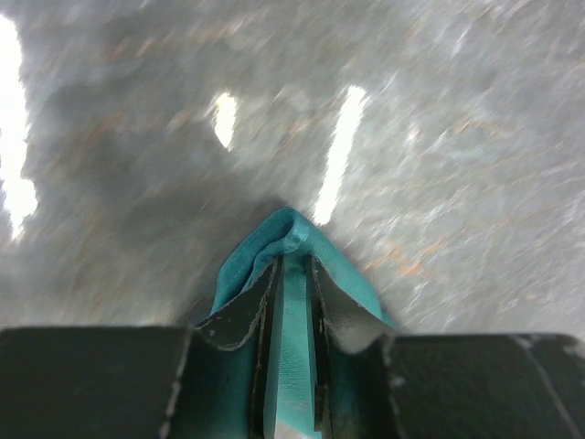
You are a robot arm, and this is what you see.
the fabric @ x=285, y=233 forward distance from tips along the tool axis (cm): 0.6
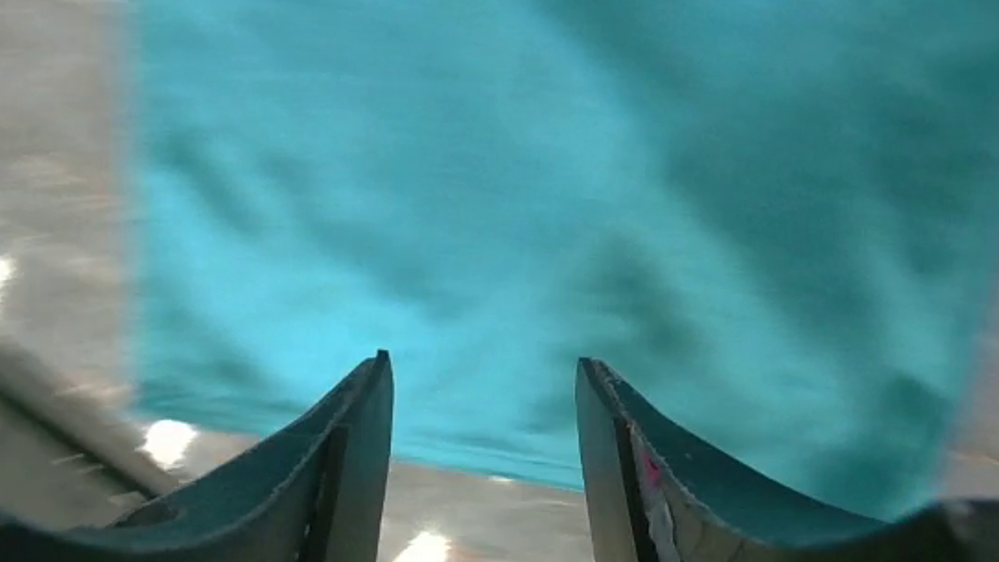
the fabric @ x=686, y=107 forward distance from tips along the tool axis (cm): 7.5
